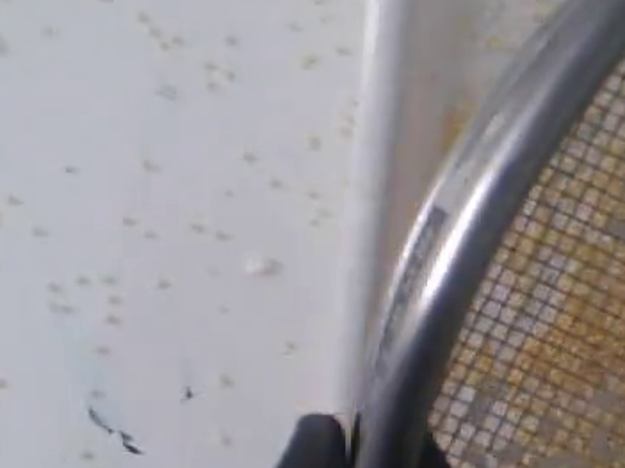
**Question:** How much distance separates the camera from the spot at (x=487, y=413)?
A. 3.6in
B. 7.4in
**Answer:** B

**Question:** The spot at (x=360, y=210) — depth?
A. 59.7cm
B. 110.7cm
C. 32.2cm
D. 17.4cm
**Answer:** D

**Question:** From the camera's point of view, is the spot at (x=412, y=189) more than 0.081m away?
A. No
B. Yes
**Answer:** B

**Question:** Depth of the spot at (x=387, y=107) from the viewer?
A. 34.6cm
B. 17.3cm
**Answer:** B

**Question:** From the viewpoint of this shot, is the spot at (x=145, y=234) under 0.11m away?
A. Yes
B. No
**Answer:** B

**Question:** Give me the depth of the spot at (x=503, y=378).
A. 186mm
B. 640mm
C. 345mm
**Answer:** A

